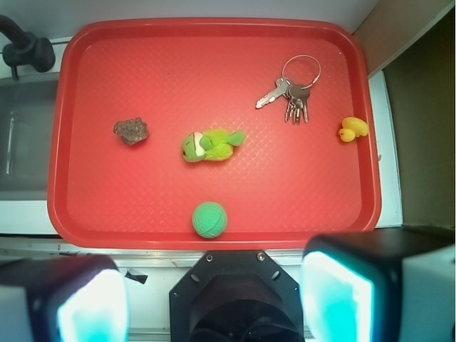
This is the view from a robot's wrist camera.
| the rock width, estimated (cm) | 3.7 |
| distance camera to the red tray (cm) | 28.0 |
| required jaw opening for the teal-green ball (cm) | 3.9 |
| Euclidean the rock seen at x=130, y=130–the red tray seen at x=79, y=214 (cm) | 12.0 |
| distance the green plush toy seen at x=210, y=144 to the small yellow duck seen at x=353, y=129 (cm) | 18.8 |
